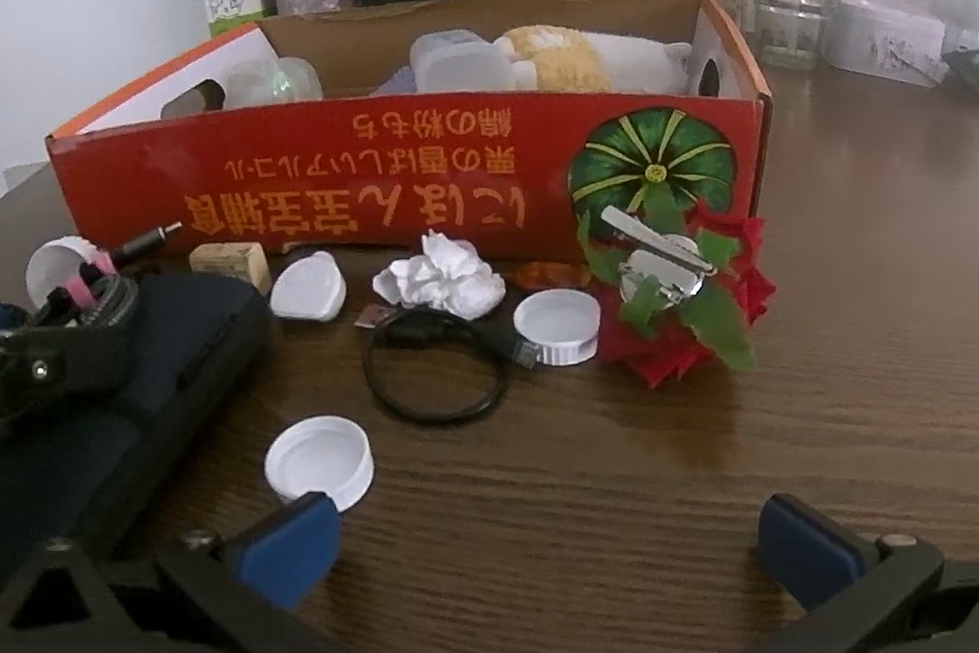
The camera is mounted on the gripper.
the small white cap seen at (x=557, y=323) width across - 2.7 cm
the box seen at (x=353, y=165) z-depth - 22.9 cm
